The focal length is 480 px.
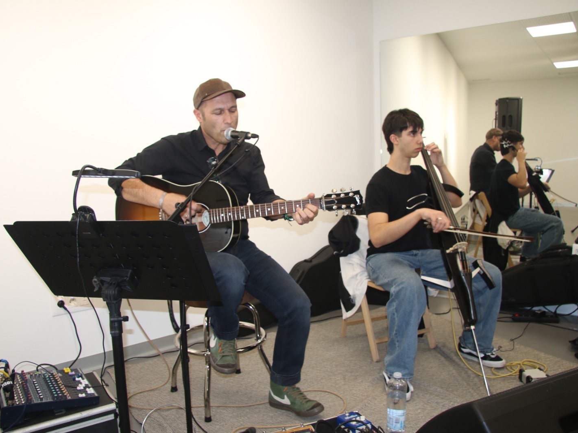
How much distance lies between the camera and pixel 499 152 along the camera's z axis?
363 cm

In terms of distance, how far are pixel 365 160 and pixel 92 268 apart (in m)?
3.20

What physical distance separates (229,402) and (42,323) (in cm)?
104

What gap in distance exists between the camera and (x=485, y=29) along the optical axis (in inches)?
145

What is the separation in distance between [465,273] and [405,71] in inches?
92.4

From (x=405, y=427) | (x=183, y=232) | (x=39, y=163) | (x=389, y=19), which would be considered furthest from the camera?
(x=389, y=19)

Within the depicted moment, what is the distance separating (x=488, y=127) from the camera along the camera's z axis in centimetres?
367

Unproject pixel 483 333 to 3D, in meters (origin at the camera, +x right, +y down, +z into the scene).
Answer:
(1.02, 0.62, 2.54)

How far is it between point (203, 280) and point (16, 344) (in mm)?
1551

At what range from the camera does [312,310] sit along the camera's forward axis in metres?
3.40

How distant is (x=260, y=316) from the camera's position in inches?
124

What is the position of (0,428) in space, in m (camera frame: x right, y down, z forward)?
(-0.90, 0.66, 1.51)

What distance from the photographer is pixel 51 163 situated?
94.9 inches

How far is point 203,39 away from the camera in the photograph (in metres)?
2.94

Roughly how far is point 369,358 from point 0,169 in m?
2.12

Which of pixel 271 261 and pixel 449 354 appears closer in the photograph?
pixel 271 261

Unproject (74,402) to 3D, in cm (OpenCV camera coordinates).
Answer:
(-71, 62, 161)

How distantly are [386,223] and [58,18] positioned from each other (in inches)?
75.5

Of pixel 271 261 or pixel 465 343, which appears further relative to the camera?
pixel 465 343

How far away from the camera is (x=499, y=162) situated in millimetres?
3635

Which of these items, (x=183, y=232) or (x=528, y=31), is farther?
(x=528, y=31)

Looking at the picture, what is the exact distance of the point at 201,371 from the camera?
2.59 m

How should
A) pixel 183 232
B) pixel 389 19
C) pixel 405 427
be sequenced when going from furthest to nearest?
pixel 389 19, pixel 405 427, pixel 183 232
